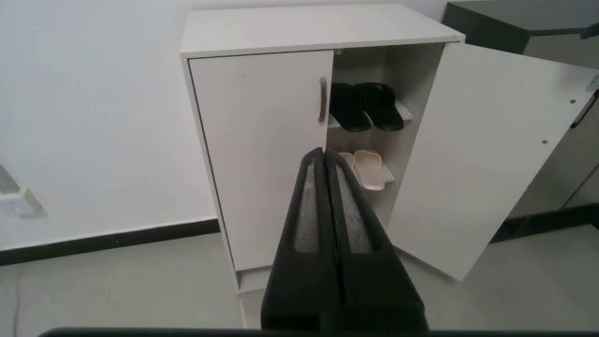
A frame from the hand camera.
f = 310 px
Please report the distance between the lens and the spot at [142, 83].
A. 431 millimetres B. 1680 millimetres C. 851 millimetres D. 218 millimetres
C. 851 millimetres
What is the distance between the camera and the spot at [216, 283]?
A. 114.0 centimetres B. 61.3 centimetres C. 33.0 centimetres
A. 114.0 centimetres
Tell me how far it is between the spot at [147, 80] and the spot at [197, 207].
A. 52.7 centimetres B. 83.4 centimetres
A. 52.7 centimetres
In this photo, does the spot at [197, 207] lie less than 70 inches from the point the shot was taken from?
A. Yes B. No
A. Yes
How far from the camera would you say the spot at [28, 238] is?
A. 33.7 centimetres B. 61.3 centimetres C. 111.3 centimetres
C. 111.3 centimetres
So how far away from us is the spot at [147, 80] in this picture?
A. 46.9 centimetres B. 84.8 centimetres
B. 84.8 centimetres
